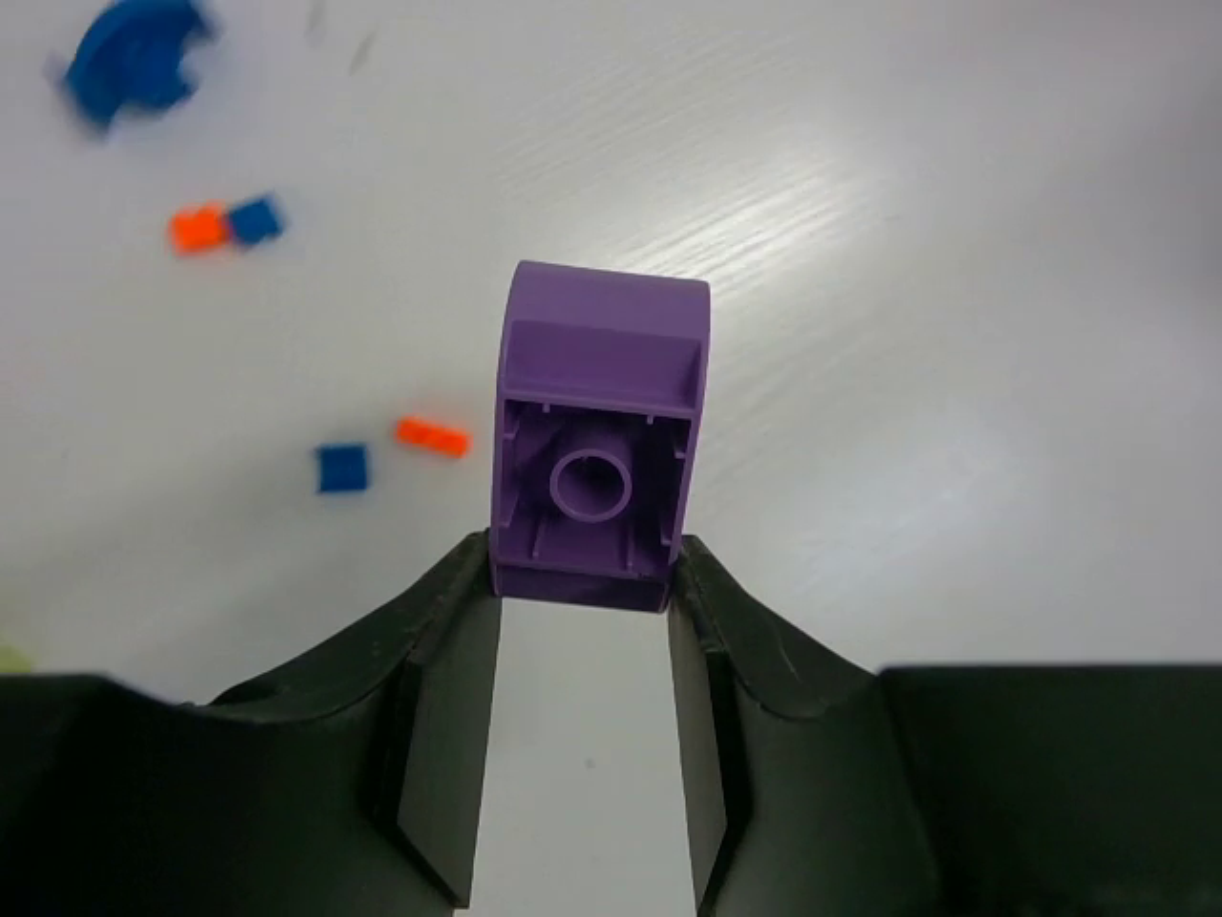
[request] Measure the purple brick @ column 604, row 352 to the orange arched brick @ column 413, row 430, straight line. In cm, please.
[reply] 15.6cm
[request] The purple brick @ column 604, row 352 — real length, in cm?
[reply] 5.6cm
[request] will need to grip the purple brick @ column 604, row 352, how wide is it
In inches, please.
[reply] 1.2in
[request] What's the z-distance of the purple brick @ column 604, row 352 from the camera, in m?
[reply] 0.113m
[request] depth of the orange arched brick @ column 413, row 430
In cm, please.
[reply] 25.4cm
